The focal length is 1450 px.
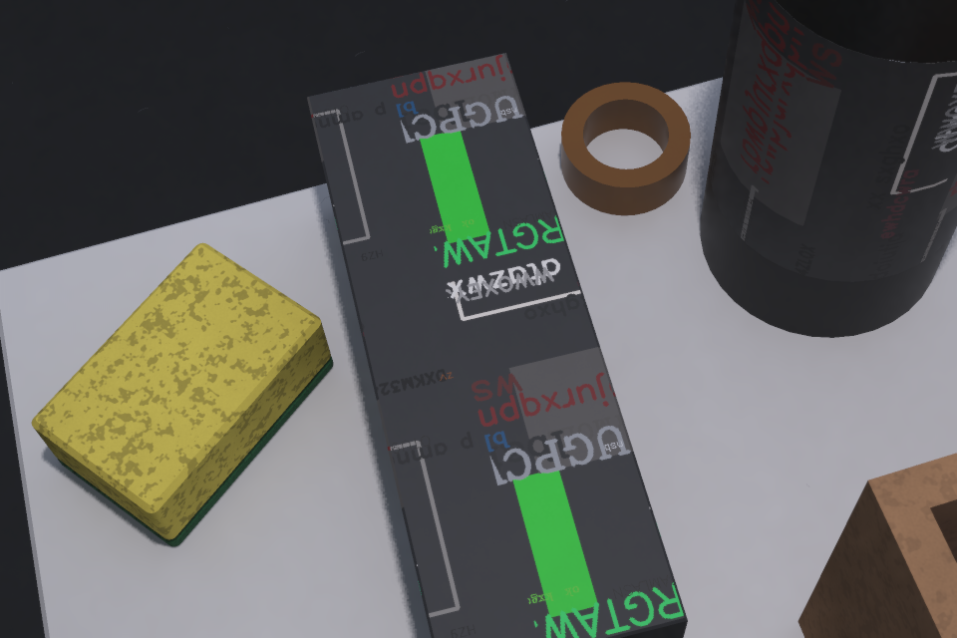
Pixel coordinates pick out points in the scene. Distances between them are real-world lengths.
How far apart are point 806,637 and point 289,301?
0.204m

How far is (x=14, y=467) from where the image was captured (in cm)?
123.1

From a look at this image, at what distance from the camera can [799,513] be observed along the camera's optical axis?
19.19 inches

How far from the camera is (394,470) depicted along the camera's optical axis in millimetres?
426

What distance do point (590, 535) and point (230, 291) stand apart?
16.2cm

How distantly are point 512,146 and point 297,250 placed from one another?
10.9 centimetres

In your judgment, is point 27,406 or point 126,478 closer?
point 126,478

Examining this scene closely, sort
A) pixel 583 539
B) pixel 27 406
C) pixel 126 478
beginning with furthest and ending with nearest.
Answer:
pixel 27 406, pixel 126 478, pixel 583 539

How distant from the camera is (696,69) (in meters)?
1.399

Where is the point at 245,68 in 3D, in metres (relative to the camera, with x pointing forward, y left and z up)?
(1.426, 0.229, 0.246)

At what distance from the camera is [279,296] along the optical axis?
0.497 metres

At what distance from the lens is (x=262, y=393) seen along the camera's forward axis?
483 mm

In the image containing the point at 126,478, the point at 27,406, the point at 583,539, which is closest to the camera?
the point at 583,539

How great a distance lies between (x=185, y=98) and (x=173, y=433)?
3.241 ft

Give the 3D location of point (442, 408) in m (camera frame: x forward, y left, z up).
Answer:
(0.434, 0.011, -0.027)

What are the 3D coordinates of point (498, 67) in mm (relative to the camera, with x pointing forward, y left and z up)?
(495, -7, 86)

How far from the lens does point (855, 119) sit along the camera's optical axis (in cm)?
40.8

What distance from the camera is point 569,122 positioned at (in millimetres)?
546

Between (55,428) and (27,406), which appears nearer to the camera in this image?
(55,428)

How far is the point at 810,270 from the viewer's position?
481 mm

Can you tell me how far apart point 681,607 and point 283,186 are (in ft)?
3.295

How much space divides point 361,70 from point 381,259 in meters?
0.987

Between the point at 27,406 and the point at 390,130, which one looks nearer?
the point at 390,130
